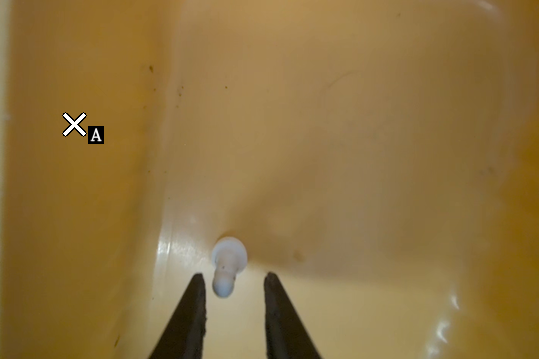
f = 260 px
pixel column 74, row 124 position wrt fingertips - 4 cm left; 6 cm up; 0 cm back
